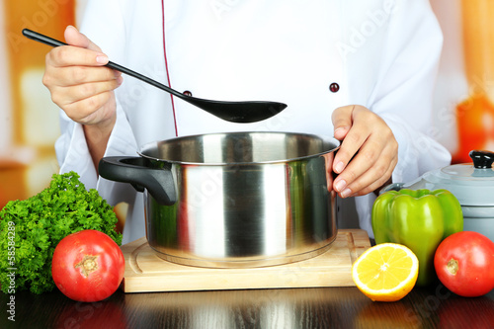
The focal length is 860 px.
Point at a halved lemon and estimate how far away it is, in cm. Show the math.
Position in the image: (385, 272)
Edges: (353, 279), (418, 264)
Apparent size = √((418 − 353)² + (279 − 264)²) = 67 px
True size ≈ 6.7 cm
Depth = focal length × true size ÷ apparent size = 860 × 6.7 ÷ 67 = 86.0 cm
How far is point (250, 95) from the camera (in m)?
1.147
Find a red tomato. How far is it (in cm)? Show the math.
Position in the image: (88, 266)
Edges: (51, 266), (124, 266)
Apparent size = 124 − 51 = 73 px
True size ≈ 7.4 cm
Depth = focal length × true size ÷ apparent size = 860 × 7.4 ÷ 73 = 87.2 cm
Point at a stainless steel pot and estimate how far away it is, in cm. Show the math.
Position in the image: (235, 198)
Edges: (99, 172), (334, 202)
Apparent size = √((334 − 99)² + (202 − 172)²) = 237 px
True size ≈ 25.1 cm
Depth = focal length × true size ÷ apparent size = 860 × 25.1 ÷ 237 = 91.1 cm
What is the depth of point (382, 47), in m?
1.217
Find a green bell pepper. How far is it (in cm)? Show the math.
Position in the image: (417, 223)
Edges: (374, 202), (447, 236)
Apparent size = √((447 − 374)² + (236 − 202)²) = 81 px
True size ≈ 8.3 cm
Depth = focal length × true size ÷ apparent size = 860 × 8.3 ÷ 81 = 88.1 cm
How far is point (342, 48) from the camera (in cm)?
115.1
